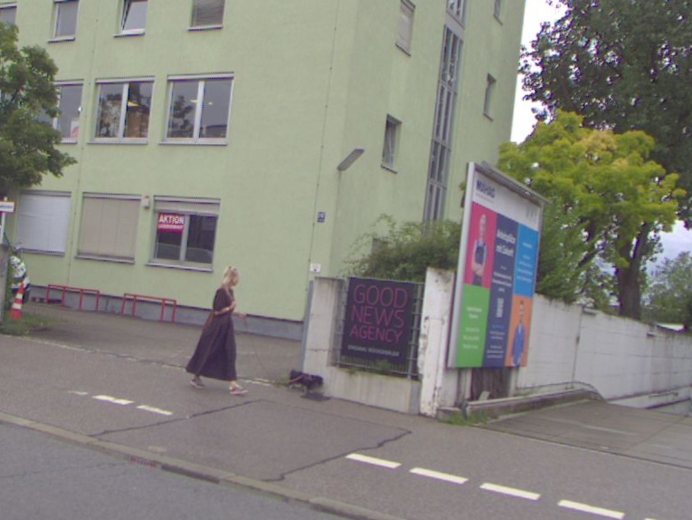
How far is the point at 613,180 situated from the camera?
18.5 metres

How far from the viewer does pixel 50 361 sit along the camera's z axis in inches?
537

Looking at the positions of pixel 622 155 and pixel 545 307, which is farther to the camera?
pixel 622 155

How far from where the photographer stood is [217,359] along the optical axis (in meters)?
12.5

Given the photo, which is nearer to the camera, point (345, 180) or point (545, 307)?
point (545, 307)

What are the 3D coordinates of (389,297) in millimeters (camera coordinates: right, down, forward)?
(569, 516, 12775)

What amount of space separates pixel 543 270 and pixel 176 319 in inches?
448

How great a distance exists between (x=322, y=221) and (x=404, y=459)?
1398 centimetres

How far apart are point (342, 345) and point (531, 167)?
316 inches

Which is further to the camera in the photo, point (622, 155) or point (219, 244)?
point (219, 244)

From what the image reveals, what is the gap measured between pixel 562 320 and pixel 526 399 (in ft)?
9.85

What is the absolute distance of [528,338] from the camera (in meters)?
15.5

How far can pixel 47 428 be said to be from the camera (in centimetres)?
902

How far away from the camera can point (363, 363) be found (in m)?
13.1

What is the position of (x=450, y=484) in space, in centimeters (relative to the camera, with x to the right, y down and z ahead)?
(97, 207, 880)

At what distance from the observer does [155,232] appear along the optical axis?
25.7 meters

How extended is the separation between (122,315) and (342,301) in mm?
13615

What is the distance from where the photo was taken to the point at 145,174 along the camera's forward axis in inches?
1019

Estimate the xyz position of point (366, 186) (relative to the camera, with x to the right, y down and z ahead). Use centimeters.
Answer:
(51, -189, 2468)

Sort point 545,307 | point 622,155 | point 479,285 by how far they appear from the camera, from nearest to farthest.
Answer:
point 479,285
point 545,307
point 622,155

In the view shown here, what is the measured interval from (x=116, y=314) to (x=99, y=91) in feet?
22.3

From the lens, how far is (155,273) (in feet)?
83.4

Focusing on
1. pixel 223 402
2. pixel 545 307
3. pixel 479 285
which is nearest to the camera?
pixel 223 402
